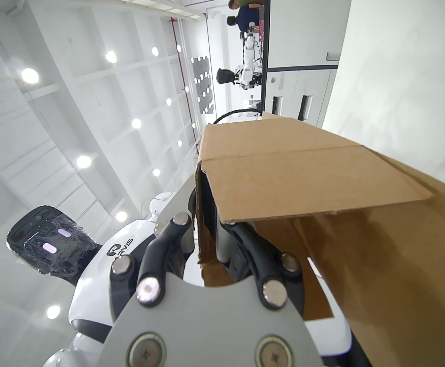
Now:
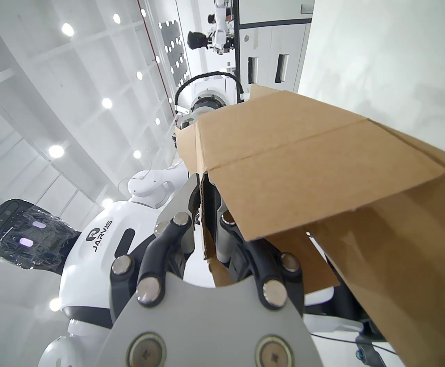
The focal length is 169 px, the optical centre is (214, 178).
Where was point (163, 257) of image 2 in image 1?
on the gripper
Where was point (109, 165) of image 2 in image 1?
[129, 179]
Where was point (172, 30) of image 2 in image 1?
[203, 64]
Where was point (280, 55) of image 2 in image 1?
[304, 96]
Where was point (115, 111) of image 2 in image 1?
[142, 130]
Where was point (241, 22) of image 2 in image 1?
[269, 66]
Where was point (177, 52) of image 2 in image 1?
[205, 84]
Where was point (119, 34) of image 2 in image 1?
[155, 65]
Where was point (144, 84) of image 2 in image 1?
[171, 109]
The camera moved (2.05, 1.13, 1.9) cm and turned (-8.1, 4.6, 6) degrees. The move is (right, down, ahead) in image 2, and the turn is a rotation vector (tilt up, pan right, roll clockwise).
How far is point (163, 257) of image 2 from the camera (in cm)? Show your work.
In image 1: it moves with the camera, so can't triangulate
Depth ≈ 7.0 cm
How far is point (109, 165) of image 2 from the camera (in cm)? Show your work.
In image 1: (129, 179)
Lens distortion: small
Corrected for the turn = (129, 179) rotated by (8.1, -4.6, -6) degrees = (110, 165)
Disparity in x = 110 - 109 = 1 px, too small to triangulate
Depth ≈ 417.1 cm
